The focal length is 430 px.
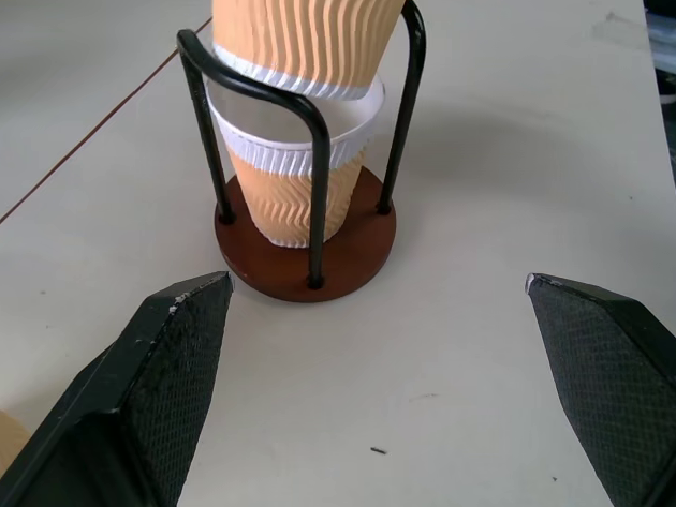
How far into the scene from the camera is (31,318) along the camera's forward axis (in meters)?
0.199

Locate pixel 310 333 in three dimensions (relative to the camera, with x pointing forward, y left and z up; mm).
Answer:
(208, 13, -39)

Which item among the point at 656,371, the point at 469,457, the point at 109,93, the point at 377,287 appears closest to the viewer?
the point at 656,371

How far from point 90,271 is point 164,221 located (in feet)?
0.149

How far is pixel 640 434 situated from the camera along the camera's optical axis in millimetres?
65

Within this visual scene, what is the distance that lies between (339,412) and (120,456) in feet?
0.465

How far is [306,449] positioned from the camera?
17.9 centimetres

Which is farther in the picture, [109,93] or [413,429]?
[109,93]

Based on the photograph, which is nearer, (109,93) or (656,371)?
(656,371)

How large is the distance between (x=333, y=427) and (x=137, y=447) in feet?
0.452

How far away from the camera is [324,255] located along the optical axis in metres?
0.225

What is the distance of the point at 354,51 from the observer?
13.2cm

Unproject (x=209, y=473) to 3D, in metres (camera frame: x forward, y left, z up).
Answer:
(0.169, 0.052, -0.089)

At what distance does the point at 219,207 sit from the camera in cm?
22.3

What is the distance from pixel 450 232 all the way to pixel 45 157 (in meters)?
0.246

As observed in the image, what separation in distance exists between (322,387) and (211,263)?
87 millimetres

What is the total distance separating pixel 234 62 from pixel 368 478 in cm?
16.6

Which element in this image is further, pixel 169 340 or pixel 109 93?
pixel 109 93

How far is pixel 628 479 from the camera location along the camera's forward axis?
6.8 centimetres

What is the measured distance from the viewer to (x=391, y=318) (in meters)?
0.216

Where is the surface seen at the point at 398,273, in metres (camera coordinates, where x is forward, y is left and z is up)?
(0.231, -0.033, -0.011)

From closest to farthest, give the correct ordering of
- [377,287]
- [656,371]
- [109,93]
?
[656,371], [377,287], [109,93]

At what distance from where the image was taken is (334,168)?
0.176 metres
